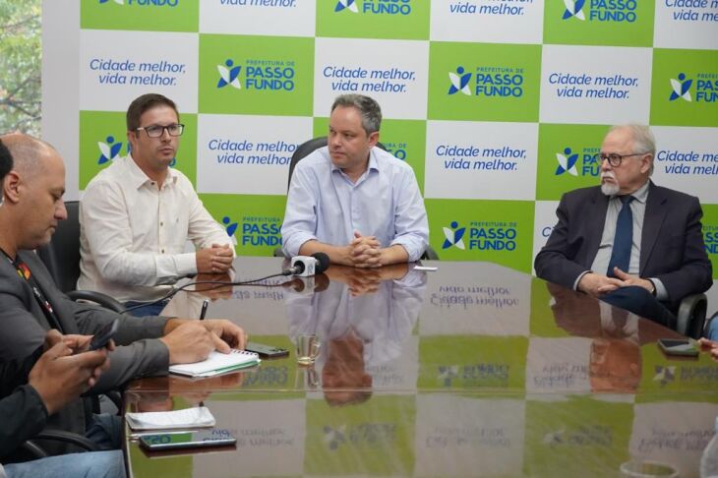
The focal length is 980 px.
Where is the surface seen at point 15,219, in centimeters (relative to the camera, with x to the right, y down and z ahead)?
(-80, -4, 228)

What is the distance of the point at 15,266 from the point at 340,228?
2.22 meters

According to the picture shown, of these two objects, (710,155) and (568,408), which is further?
(710,155)

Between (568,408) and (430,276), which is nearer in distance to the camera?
(568,408)

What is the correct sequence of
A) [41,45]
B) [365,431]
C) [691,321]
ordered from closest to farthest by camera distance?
[365,431], [691,321], [41,45]

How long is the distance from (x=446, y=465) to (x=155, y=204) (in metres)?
2.83

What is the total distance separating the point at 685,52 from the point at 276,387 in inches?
166

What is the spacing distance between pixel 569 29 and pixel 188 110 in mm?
2115

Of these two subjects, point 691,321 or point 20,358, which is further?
point 691,321

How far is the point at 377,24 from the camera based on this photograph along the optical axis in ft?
17.2

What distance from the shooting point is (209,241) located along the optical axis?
425cm

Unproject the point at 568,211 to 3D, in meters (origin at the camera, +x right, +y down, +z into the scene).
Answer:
(0.92, -0.12, 4.30)

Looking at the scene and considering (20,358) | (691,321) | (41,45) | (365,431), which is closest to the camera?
(365,431)

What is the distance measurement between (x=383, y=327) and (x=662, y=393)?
2.79ft

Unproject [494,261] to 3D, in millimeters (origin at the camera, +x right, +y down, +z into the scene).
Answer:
(752, 123, 5430)

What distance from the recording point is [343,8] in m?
5.21

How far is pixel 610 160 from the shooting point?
4.24m

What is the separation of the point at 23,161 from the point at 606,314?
1.64 metres

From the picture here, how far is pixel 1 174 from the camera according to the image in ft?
7.48

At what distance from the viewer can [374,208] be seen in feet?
14.3

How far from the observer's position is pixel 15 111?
550 centimetres

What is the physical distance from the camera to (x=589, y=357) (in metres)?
2.18

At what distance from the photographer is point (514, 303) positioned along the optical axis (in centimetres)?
301
